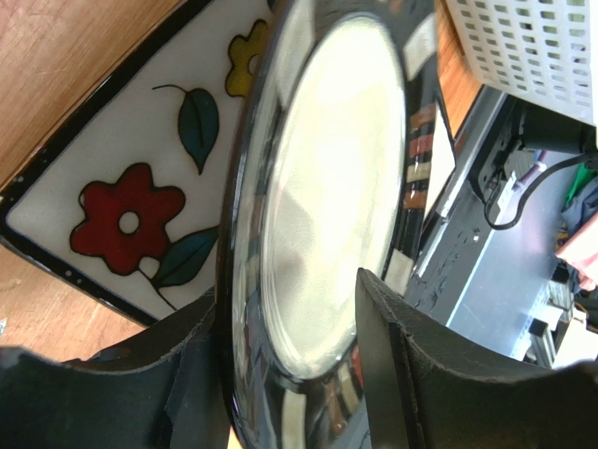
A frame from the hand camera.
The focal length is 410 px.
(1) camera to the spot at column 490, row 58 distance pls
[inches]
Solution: 10.7 in.
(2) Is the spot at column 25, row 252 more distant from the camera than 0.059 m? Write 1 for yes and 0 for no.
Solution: 1
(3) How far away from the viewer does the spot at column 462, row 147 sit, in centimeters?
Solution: 34.7 cm from the camera.
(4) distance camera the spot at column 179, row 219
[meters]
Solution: That's 0.163 m.
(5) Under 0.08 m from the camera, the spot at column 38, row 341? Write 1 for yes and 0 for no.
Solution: 0
